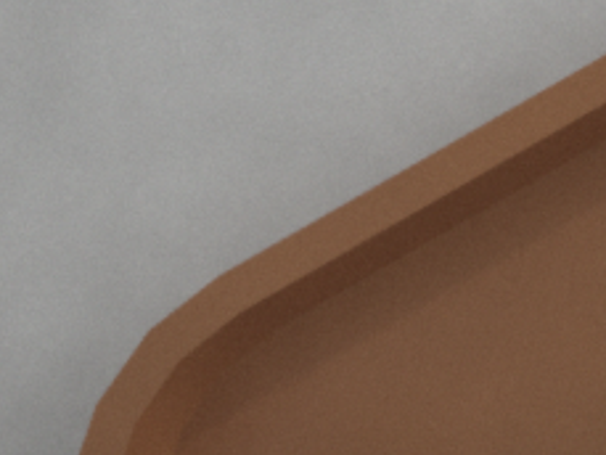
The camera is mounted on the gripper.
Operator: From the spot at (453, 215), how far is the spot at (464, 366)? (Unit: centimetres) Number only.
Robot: 2.5
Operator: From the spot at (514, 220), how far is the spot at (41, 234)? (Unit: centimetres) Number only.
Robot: 8.7
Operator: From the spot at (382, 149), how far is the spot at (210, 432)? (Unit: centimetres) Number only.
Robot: 5.8
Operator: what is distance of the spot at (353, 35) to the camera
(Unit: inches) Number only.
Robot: 7.3
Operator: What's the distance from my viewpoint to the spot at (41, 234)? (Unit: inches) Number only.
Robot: 7.5
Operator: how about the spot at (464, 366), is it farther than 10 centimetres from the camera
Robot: yes
